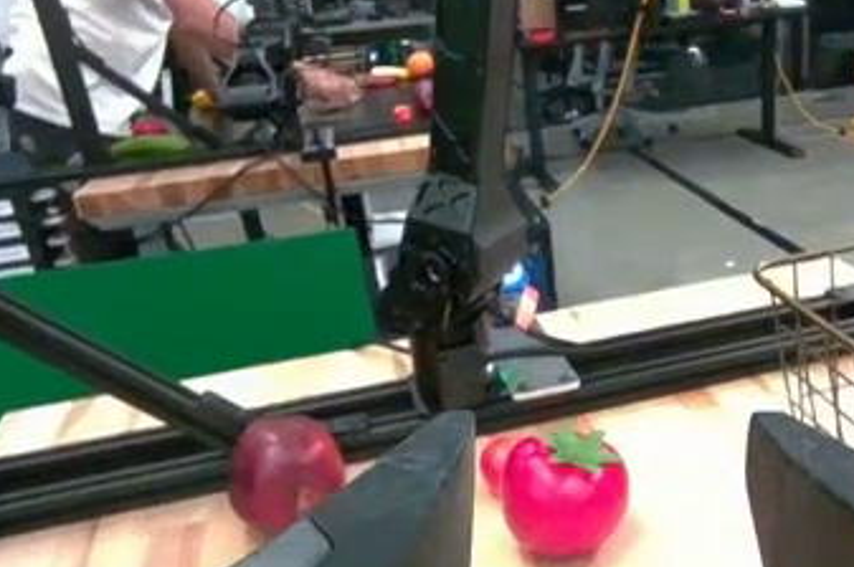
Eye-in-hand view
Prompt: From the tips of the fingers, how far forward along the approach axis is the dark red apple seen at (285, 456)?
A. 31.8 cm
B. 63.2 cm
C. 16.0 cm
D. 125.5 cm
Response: A

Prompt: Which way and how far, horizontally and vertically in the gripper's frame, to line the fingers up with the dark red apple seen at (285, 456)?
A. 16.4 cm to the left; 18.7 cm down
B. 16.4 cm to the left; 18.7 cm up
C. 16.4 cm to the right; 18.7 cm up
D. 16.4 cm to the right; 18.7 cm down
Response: A

